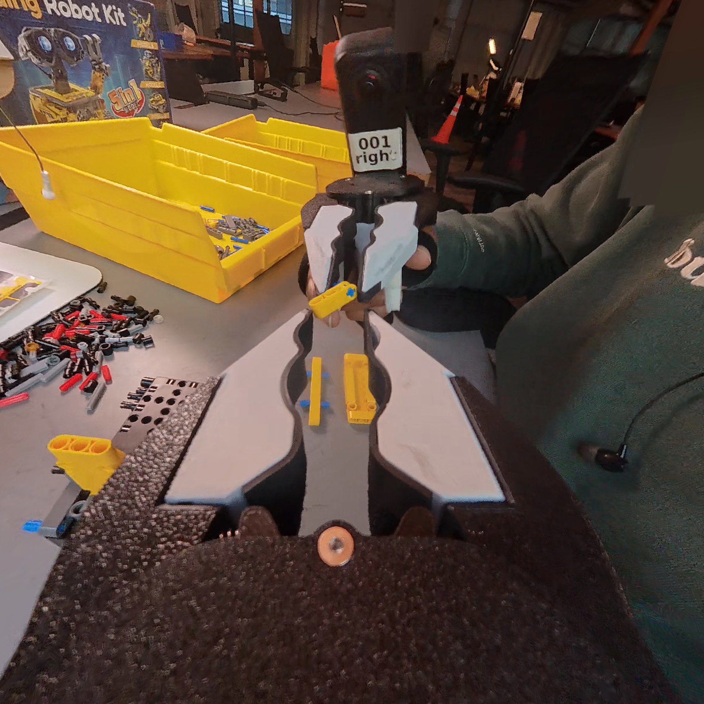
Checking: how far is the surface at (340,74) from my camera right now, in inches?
7.8 in
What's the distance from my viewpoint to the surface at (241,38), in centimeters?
439.1 cm
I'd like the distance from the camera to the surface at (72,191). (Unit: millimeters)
293 mm
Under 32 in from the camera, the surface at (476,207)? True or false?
false
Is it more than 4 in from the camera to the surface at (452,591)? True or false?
false
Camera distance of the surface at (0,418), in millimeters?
206 mm
